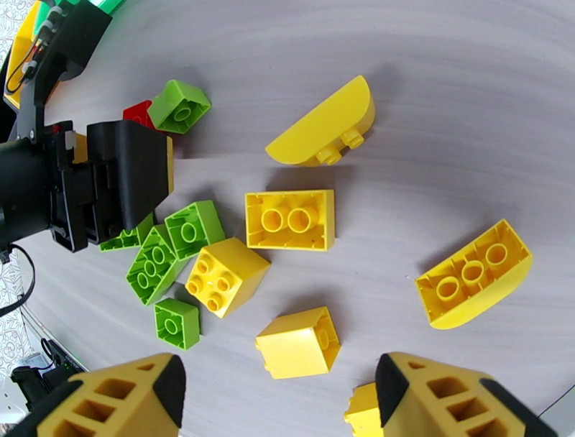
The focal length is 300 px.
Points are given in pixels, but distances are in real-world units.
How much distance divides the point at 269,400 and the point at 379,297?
0.13 m

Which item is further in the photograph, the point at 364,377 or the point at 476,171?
the point at 364,377

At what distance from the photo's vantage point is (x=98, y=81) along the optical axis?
0.831ft

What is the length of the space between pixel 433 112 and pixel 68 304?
18.17 inches

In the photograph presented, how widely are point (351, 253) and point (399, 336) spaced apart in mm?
63

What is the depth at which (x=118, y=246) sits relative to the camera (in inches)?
8.93

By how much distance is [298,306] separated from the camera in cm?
19.4

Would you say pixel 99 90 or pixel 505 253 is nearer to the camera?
pixel 505 253

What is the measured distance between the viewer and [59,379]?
31.2cm

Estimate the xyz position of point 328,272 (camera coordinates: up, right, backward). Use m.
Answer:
(-0.031, 0.025, -0.184)

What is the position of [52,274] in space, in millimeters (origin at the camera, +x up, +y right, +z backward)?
(-78, -346, -337)

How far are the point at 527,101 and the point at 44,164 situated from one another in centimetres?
27.2

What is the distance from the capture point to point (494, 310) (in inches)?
5.75

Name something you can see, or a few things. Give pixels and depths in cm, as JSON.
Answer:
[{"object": "four-stud cube", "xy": [226, 277], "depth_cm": 16.3}, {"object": "table", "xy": [445, 80], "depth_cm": 14.3}, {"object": "plain block", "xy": [298, 343], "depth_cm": 16.1}]

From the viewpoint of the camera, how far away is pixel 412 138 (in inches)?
6.14

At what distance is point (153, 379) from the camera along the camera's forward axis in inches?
2.77

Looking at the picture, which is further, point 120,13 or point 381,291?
point 120,13

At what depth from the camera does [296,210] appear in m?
0.16
